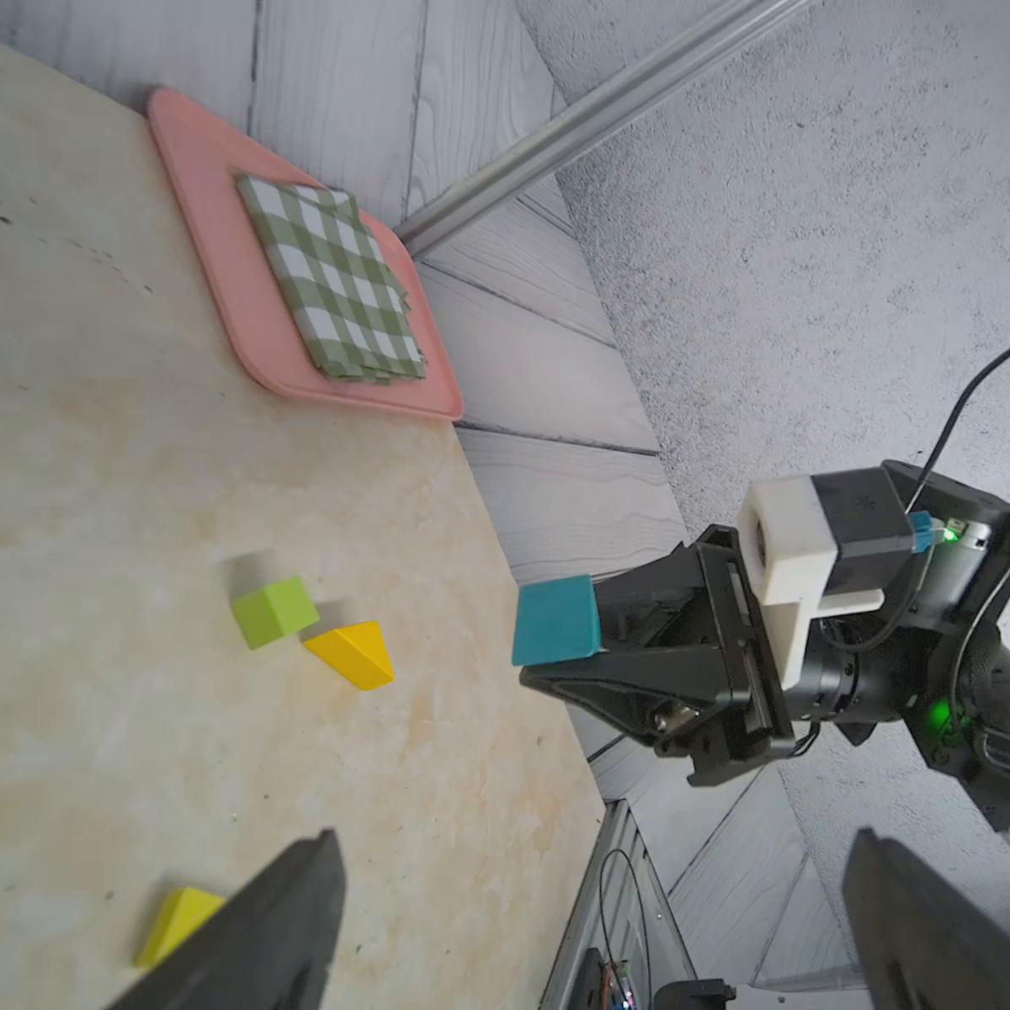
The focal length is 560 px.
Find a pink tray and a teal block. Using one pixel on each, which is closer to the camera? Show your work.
Pink tray: pixel (203, 149), depth ~ 41.6 cm
Teal block: pixel (556, 615), depth ~ 20.9 cm
Depths: 20.9 < 41.6
Closer: teal block
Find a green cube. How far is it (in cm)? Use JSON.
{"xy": [276, 612], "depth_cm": 32.8}
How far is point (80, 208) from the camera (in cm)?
32.6
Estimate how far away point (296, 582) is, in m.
0.346
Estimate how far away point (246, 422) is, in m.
0.387
